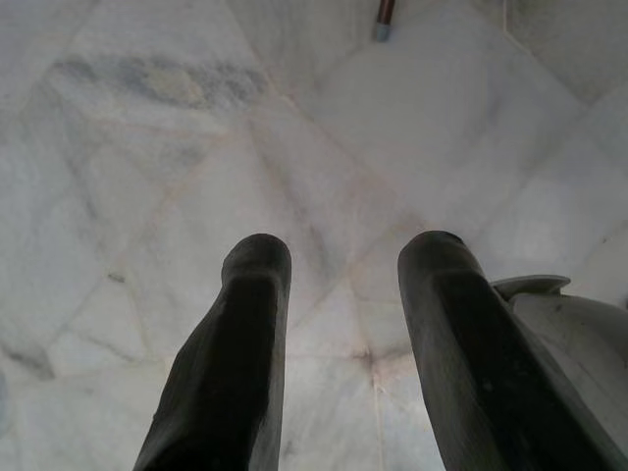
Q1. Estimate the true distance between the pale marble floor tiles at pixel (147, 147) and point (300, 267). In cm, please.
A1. 31.7 centimetres

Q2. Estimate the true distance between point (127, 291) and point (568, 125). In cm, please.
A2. 73.4 centimetres

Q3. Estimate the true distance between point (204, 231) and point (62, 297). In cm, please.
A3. 28.8 centimetres

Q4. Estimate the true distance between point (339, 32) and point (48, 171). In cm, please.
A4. 53.4 centimetres

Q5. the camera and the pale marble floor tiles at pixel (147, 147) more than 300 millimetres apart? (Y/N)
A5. Y

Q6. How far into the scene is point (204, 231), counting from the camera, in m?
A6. 0.645 metres

